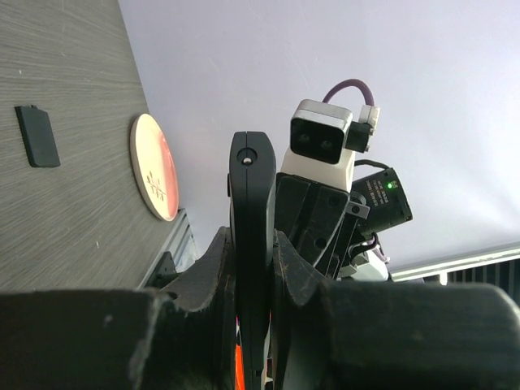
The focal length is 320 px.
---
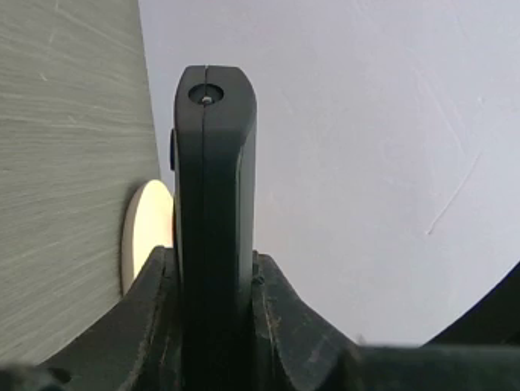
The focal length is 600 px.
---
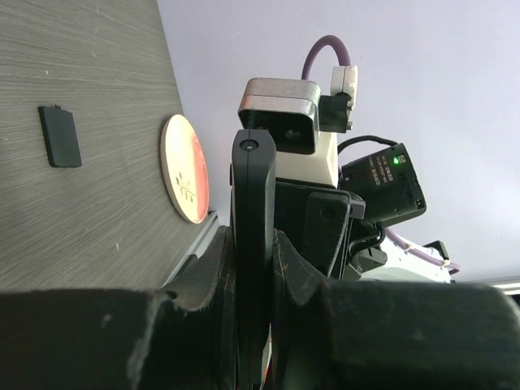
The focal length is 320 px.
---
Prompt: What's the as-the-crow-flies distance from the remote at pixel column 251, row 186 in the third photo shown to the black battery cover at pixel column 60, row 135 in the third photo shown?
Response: Approximately 11.4 in.

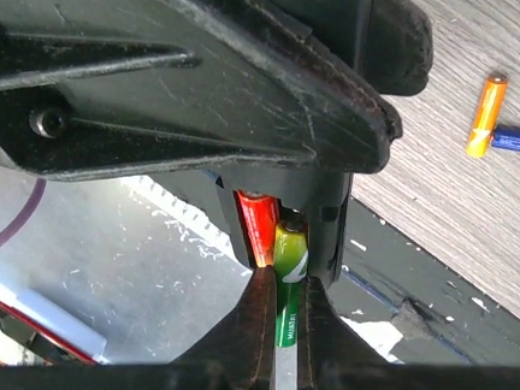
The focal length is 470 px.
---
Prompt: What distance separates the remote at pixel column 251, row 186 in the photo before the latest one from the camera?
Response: Approximately 3.5 in.

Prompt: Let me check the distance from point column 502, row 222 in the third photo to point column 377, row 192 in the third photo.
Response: Approximately 27.3 in.

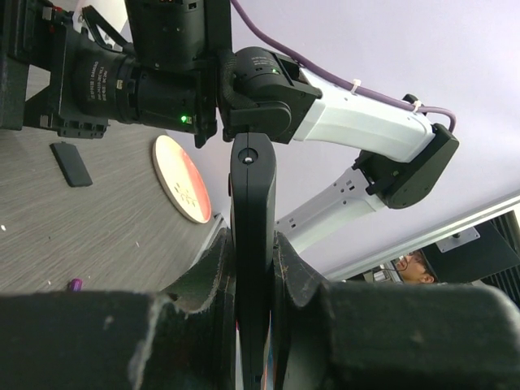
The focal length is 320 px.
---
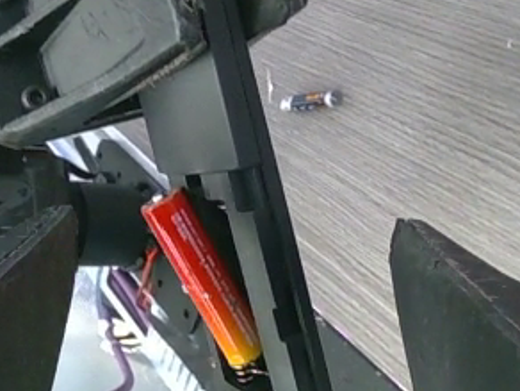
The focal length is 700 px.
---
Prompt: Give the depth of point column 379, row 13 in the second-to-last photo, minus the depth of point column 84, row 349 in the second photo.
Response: 24.7 in.

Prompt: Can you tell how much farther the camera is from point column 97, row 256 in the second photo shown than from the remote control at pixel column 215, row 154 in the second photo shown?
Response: Approximately 15.4 in.

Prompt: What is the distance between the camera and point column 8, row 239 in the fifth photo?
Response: Approximately 10.7 in.

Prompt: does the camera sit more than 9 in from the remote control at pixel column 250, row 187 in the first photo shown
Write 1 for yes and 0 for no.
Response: 0

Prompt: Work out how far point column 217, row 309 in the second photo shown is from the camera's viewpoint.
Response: Approximately 3.8 in.

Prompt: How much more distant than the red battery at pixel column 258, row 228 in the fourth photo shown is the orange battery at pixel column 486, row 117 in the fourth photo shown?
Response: Approximately 4.1 in.

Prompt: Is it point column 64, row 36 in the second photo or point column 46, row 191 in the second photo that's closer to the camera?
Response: Point column 46, row 191 in the second photo.

